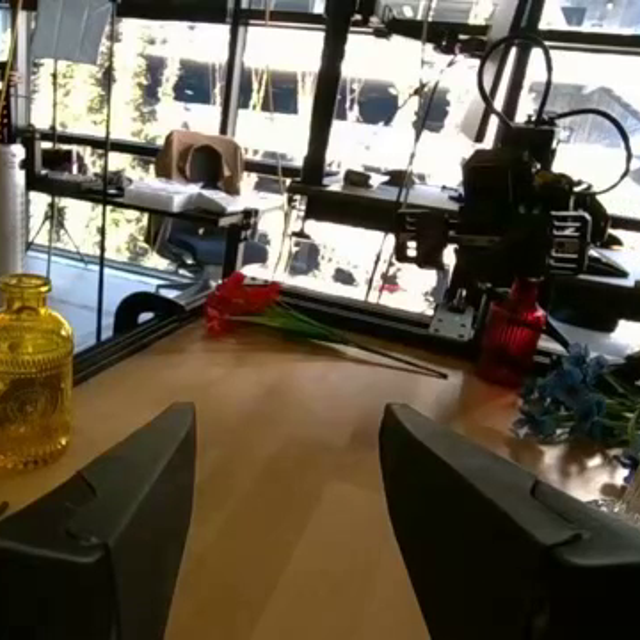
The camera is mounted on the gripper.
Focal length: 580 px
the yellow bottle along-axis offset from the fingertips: 239 millimeters
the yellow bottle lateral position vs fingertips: 151 millimeters left
